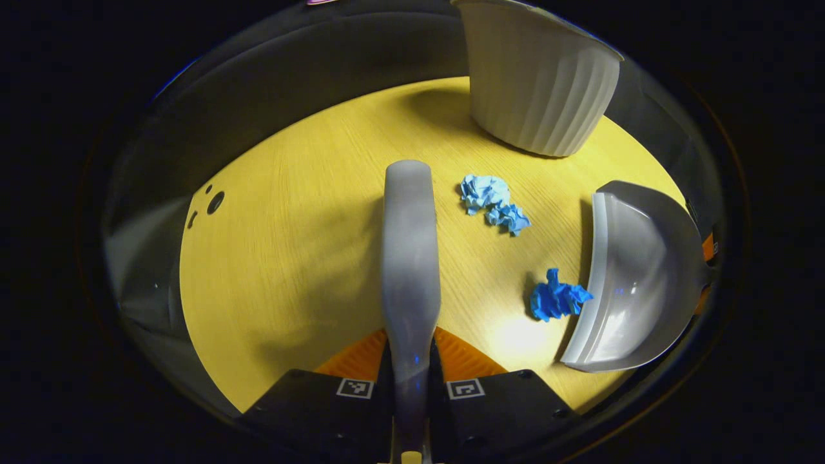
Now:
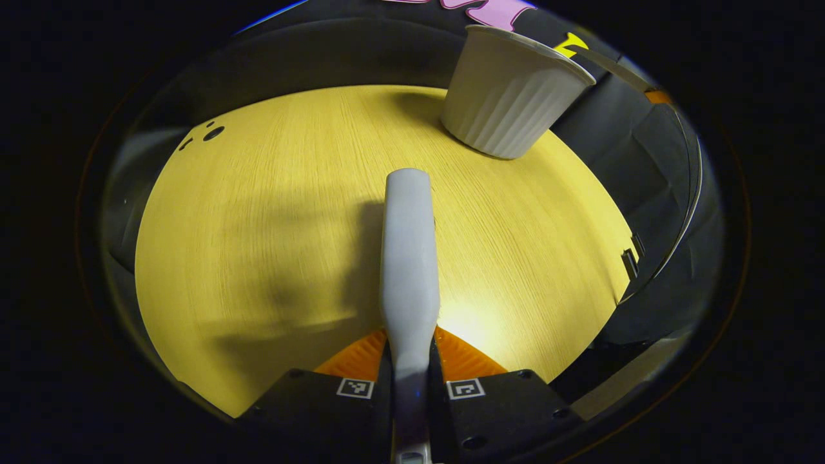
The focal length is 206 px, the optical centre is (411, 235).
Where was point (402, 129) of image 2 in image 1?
[428, 142]
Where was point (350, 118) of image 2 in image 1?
[360, 143]
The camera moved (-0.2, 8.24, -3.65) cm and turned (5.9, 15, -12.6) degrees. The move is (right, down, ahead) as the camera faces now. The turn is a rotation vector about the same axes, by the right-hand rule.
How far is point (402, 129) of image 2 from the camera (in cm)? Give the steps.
Same point in image 1: (428, 142)
Lens distortion: too large to triangulate
Estimated depth ≈ 28.0 cm
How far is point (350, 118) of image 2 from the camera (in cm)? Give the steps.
Same point in image 1: (360, 143)
Lens distortion: too large to triangulate
Estimated depth ≈ 27.0 cm
